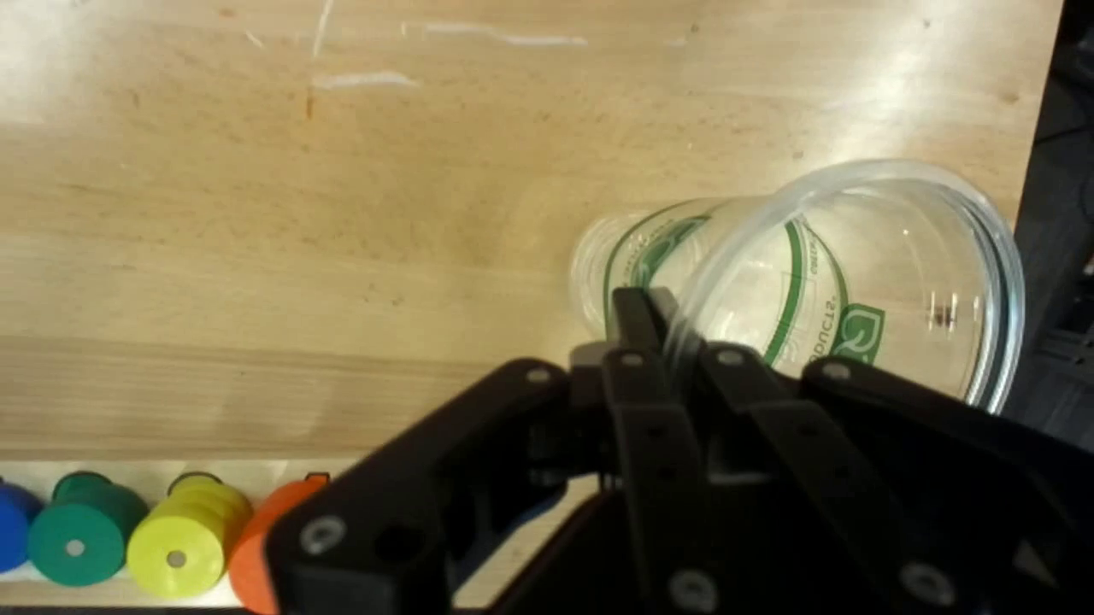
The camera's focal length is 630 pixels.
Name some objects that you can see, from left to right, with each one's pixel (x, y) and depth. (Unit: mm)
blue cylinder: [19, 506]; 250 mm
green cylinder: [81, 537]; 246 mm
yellow cylinder: [183, 548]; 241 mm

